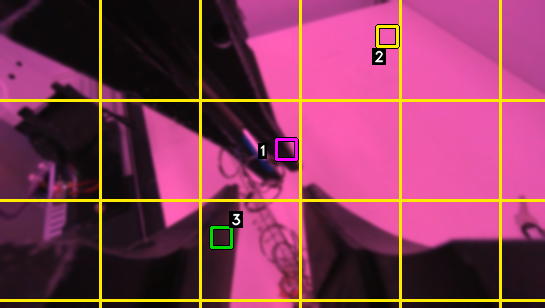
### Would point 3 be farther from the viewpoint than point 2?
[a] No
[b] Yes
a

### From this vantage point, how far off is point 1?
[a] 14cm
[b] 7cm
a

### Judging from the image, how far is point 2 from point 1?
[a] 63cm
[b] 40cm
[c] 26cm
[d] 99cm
a

